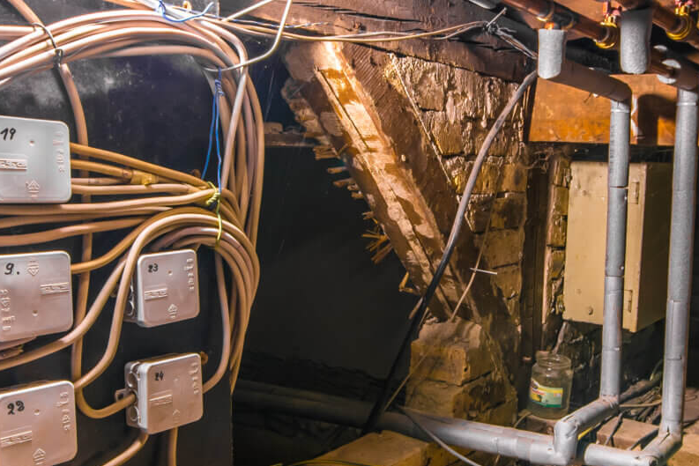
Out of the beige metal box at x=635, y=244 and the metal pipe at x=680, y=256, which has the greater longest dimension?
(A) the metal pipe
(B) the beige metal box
A
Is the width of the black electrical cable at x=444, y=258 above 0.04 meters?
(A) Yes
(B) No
B
